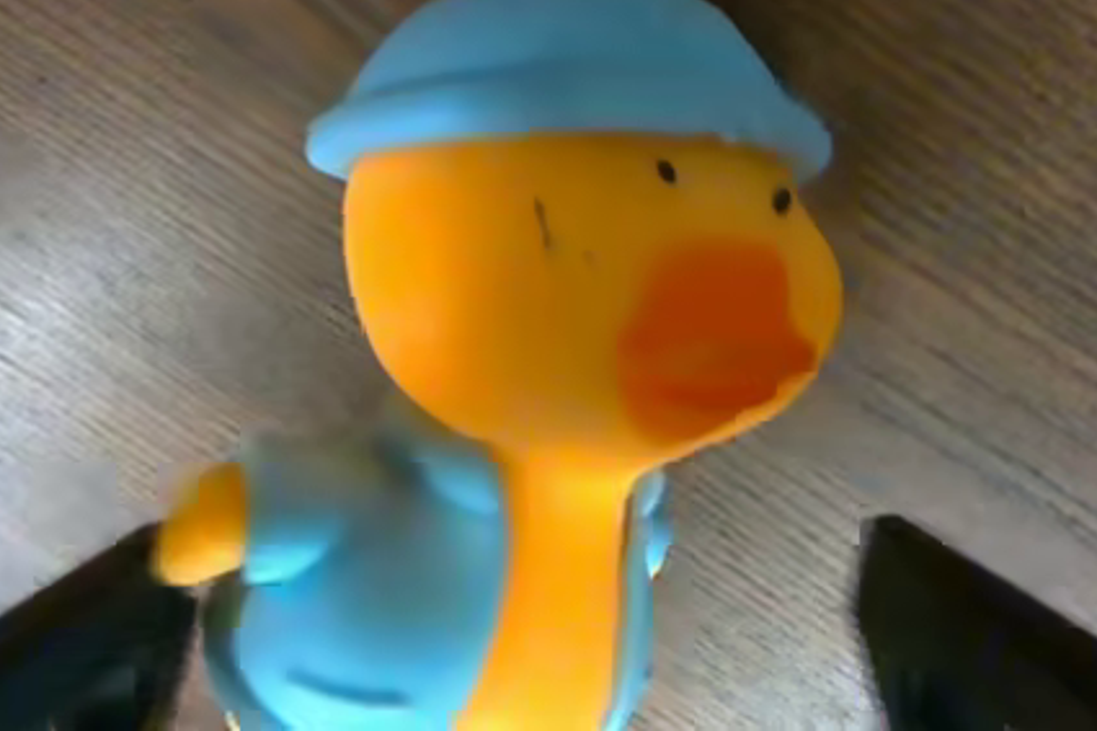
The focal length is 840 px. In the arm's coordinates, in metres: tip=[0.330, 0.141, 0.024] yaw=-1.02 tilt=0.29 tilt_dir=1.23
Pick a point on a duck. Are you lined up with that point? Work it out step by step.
Duck: at (569, 293)
Going straight down, the gripper lands at: (524, 565)
Gap right in the picture: about 0.006 m
Gap up in the picture: about 0.036 m
Picture right, in the arm's axes = (cos(yaw), sin(yaw)) = (cos(-1.02), sin(-1.02)) = (0.523, -0.852)
Picture up, in the arm's axes = (-sin(yaw), cos(yaw)) = (0.852, 0.523)
Move = gap right * picture right + gap up * picture up = 0.006 * (0.523, -0.852) + 0.036 * (0.852, 0.523) = (0.034, 0.014) m
New position = tip + move = (0.330, 0.141) + (0.034, 0.014) = (0.364, 0.155) m
Distance to move = sqrt(0.034^2 + 0.014^2) = 0.037 m
Lined up (within 0.02 m)? 0.037 >= 0.02, so no
